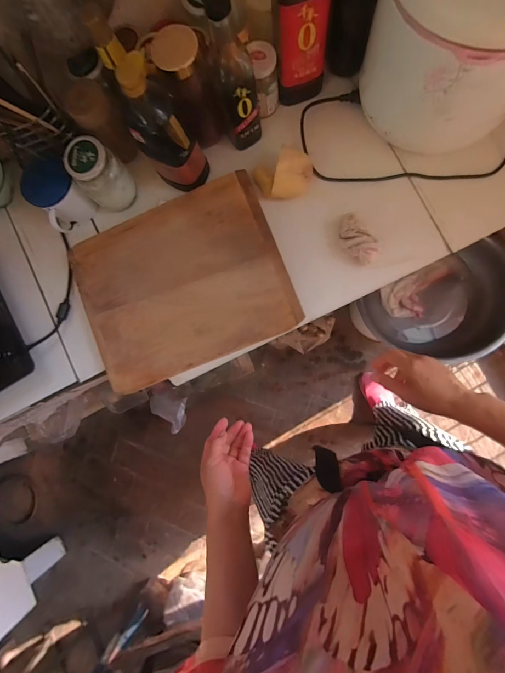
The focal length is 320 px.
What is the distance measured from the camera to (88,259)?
594 millimetres

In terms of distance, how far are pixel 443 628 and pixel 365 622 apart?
5.4cm

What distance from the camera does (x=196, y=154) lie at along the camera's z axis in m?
0.56

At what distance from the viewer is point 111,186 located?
1.873 ft

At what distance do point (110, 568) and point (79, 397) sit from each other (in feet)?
3.02

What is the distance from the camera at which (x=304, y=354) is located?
1.31 metres

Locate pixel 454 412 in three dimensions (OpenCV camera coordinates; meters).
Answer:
(0.249, 0.093, 0.388)

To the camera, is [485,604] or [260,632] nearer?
[485,604]

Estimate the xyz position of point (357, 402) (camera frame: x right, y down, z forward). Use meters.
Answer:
(0.432, 0.268, 1.296)

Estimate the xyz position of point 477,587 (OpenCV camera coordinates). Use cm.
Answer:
(12.6, 14.0, 17.8)

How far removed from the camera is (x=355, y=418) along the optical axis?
128.1 cm

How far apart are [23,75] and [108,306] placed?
0.35 meters

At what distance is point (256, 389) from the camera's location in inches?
54.28

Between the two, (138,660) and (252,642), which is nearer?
(252,642)

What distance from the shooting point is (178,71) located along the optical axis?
47.6 cm

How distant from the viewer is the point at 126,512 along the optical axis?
1.50 meters

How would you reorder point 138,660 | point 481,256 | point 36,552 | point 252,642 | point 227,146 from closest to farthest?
point 252,642 → point 227,146 → point 481,256 → point 138,660 → point 36,552

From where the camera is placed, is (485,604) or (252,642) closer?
(485,604)

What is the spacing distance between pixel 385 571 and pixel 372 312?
2.550ft

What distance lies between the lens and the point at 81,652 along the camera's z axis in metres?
1.47

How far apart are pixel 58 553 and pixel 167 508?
540 mm

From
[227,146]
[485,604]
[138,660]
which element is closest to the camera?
[485,604]

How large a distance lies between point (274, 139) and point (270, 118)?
52mm
